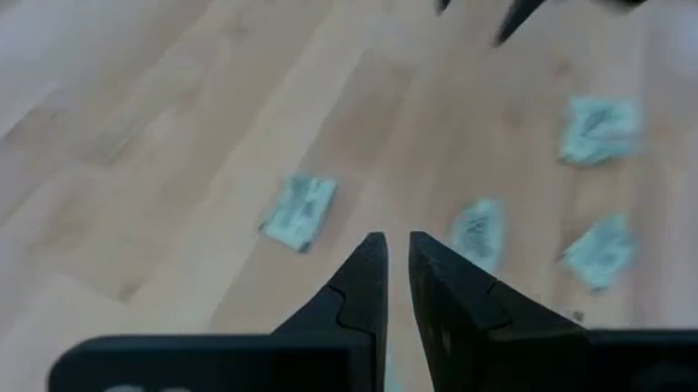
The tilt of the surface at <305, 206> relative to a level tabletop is 8°.
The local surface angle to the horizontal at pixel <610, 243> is 1°.
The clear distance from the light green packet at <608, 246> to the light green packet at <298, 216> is 6.2 inches.
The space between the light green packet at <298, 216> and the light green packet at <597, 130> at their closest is 7.0 inches.
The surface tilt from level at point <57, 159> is 0°.
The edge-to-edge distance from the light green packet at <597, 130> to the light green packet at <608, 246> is 1.7 inches.
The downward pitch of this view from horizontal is 64°.
